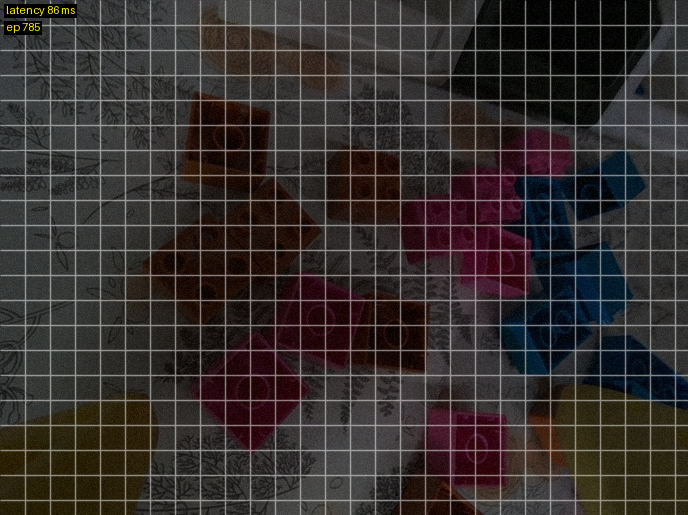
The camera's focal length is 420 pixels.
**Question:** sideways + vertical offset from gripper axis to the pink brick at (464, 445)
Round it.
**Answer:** right: 5 cm; down: 9 cm

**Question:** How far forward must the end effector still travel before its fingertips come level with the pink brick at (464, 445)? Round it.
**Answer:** ~6 cm

